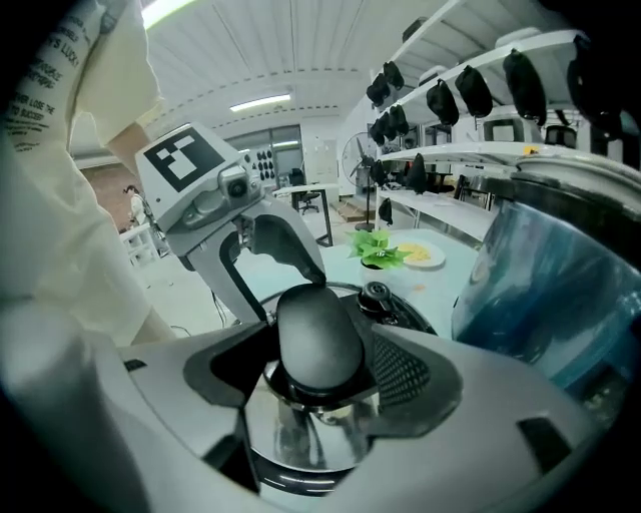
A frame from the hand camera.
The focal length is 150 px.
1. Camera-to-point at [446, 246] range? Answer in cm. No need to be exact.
36 cm
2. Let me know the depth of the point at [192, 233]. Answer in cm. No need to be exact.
11 cm
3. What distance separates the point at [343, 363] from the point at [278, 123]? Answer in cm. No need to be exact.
520 cm
